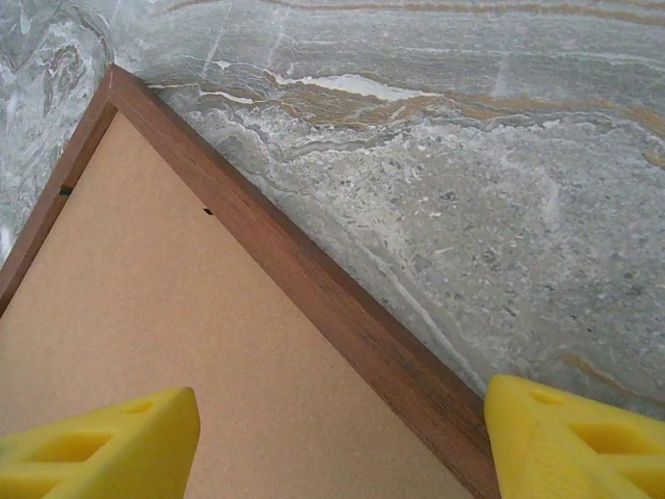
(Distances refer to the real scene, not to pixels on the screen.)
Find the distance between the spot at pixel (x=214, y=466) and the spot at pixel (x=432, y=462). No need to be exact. Approx. 3 inches
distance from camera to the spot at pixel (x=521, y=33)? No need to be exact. Approx. 5 inches
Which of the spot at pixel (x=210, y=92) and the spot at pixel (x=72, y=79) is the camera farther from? The spot at pixel (x=72, y=79)
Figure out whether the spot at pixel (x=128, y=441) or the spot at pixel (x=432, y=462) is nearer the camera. The spot at pixel (x=128, y=441)
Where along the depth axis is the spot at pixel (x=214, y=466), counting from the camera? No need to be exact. Approx. 6 inches
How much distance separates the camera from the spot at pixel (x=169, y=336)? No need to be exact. Approx. 6 inches
